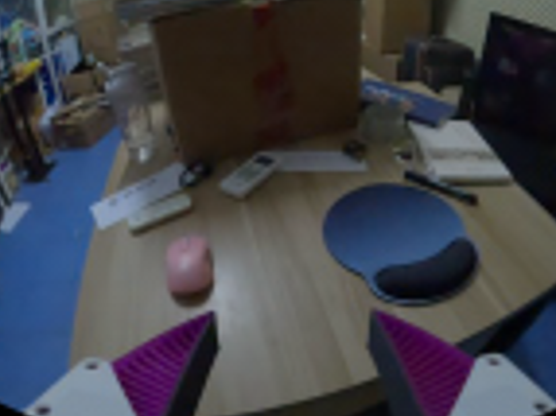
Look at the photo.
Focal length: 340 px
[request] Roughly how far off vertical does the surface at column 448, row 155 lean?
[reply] 88°
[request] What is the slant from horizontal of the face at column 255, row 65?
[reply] 90°
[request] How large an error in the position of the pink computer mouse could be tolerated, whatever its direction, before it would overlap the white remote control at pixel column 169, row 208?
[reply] 9.2 centimetres
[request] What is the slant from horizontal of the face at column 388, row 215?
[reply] 1°
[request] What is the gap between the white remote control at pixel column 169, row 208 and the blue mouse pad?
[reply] 23.5 centimetres
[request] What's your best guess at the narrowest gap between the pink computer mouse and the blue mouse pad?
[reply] 16.6 centimetres
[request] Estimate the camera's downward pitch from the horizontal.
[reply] 40°
